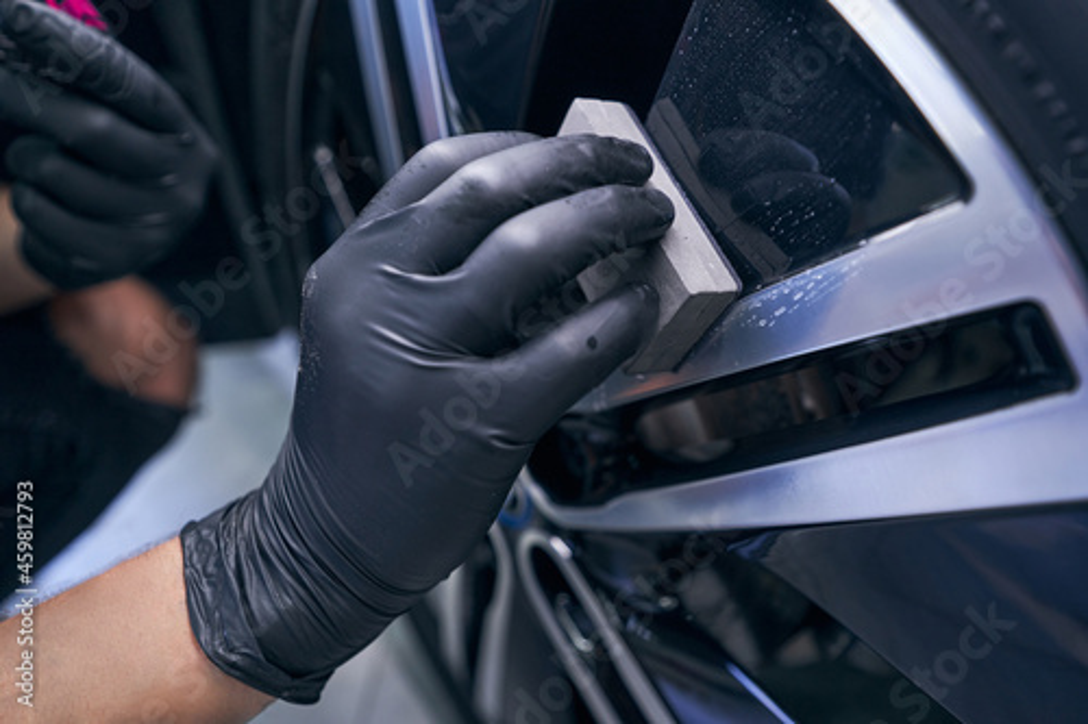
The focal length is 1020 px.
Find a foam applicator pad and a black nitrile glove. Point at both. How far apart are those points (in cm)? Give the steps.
Foam applicator pad: at (662, 261), depth ≈ 31.9 cm
Black nitrile glove: at (421, 394), depth ≈ 32.1 cm
Difference across the image ≈ 8.7 cm
Depth difference = 32.1 - 31.9 = 0.2 cm
Distance = √(difference across the image² + depth difference²) = √(8.7² + 0.2²) = 8.7 cm
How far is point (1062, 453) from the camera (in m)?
0.262
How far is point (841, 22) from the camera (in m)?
0.281
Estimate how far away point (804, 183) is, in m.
0.303
